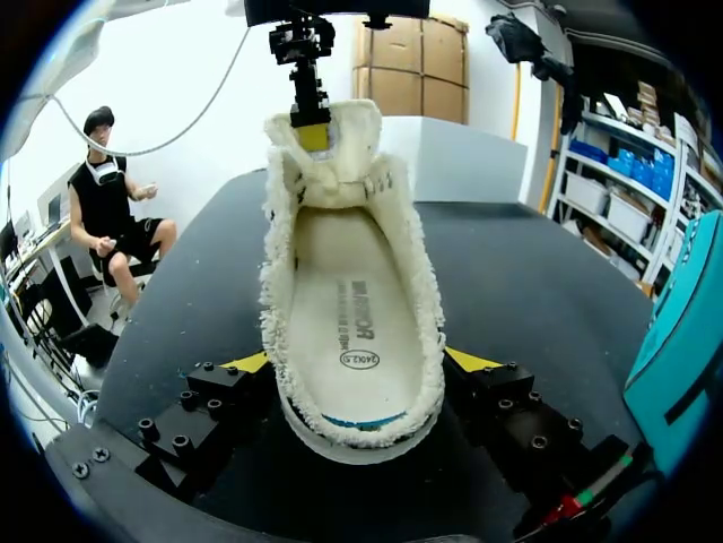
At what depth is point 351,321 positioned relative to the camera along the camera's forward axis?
0.391 ft

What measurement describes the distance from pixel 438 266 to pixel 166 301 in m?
0.250

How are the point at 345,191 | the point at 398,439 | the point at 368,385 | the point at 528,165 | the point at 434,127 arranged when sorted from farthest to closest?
the point at 528,165, the point at 434,127, the point at 345,191, the point at 368,385, the point at 398,439

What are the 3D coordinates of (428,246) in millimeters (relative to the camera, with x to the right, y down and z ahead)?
(70, -25, 250)

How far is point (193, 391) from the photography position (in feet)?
0.203

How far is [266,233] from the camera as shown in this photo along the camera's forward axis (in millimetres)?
259

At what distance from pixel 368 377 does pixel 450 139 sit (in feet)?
1.225

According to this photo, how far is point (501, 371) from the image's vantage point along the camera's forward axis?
7.3 cm

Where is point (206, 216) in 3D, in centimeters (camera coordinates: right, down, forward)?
(-25.1, -8.3, 31.6)

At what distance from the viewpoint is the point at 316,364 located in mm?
97

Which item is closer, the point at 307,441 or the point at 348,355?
the point at 307,441

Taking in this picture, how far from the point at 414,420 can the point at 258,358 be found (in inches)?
2.75

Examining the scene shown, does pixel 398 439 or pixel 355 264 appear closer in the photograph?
pixel 398 439

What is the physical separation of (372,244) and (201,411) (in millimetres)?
137

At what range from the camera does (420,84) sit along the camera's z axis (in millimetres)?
1148

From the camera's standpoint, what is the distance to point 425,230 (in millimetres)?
284

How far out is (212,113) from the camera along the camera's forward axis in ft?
3.413

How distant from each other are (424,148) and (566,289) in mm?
280

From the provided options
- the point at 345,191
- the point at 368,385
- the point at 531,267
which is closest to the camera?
the point at 368,385

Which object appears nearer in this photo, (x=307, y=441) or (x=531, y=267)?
(x=307, y=441)

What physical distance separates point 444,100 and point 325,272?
1671 millimetres

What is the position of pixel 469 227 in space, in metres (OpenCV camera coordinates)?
(0.144, -0.056, 0.301)

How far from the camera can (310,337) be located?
109mm
